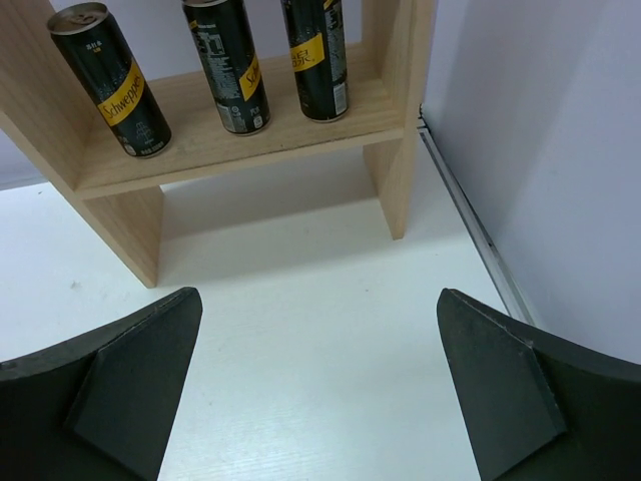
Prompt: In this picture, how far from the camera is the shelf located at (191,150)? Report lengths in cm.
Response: 44.1cm.

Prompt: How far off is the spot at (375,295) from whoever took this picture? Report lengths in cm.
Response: 54.5cm.

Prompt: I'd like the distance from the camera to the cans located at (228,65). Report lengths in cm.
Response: 37.2cm.

